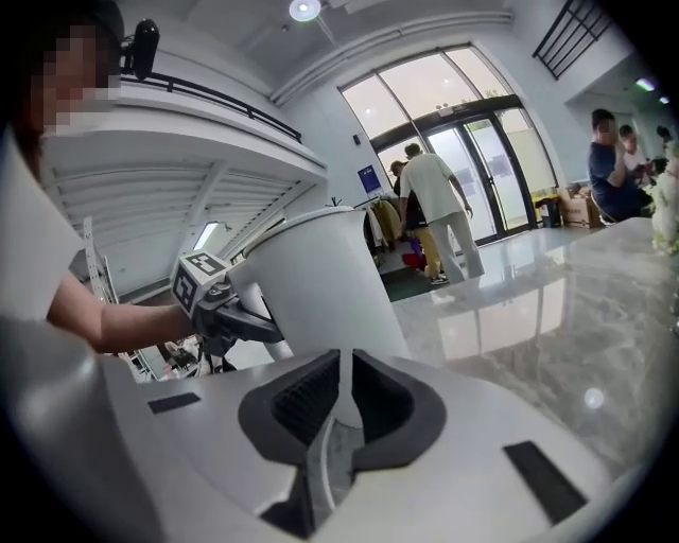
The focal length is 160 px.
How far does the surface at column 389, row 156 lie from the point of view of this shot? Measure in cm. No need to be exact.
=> Around 282 cm.
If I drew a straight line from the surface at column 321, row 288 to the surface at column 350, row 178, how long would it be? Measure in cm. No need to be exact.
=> Around 341 cm.
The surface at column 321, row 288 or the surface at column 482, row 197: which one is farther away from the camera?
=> The surface at column 482, row 197.
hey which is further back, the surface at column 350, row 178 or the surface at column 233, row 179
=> The surface at column 350, row 178.
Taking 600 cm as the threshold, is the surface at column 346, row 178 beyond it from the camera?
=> No.
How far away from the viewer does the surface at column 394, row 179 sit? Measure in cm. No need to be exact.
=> Around 289 cm.
